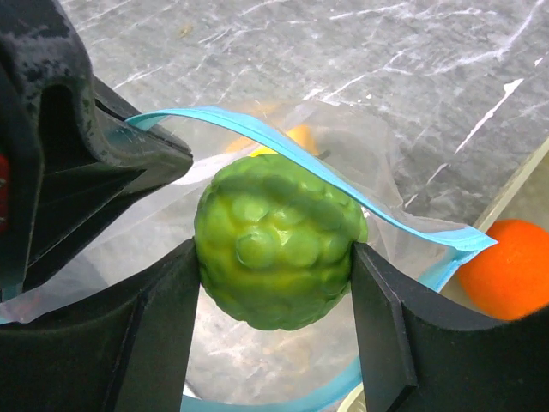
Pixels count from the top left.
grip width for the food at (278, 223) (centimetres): 6.7
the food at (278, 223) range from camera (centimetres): 12.7
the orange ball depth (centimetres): 25.9
